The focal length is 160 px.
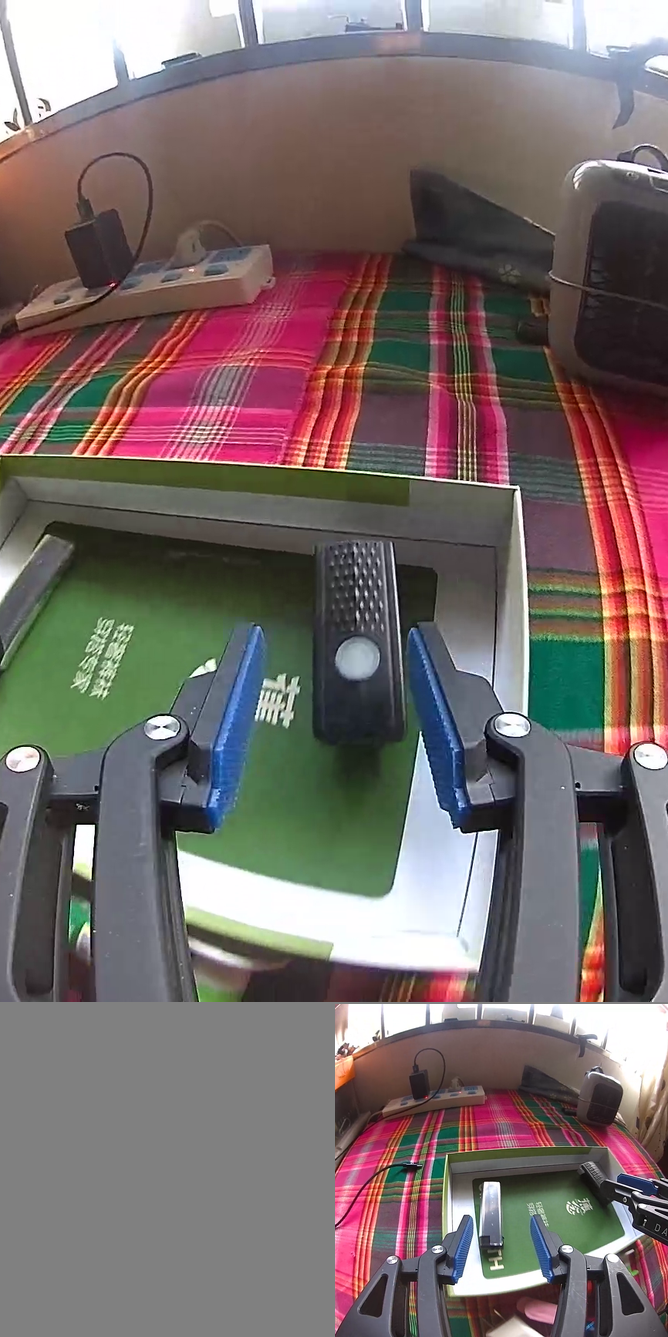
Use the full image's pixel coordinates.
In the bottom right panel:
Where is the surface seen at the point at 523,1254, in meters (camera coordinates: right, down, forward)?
(0.021, 0.081, 0.136)

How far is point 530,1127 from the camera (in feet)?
0.935

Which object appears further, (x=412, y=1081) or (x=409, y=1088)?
(x=409, y=1088)

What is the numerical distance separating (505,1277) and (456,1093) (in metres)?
0.359

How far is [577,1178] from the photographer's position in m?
0.207

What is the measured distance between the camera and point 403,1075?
0.321 meters

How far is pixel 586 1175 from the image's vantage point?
189mm

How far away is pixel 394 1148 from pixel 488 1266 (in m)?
0.240

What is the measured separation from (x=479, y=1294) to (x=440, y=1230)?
0.084 m

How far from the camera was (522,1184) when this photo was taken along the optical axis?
7.61 inches

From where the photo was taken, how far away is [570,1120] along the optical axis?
1.104 ft

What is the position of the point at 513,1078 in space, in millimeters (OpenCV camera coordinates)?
(34, -270, 405)

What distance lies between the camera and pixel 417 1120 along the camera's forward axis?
29.1 cm

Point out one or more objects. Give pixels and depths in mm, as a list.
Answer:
- box (598,1155): 221 mm
- silver bar (490,1214): 153 mm

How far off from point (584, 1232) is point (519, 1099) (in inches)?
13.60

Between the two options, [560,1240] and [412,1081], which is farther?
[412,1081]

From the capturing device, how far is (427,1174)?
0.640 feet

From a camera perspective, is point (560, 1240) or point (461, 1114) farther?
point (461, 1114)
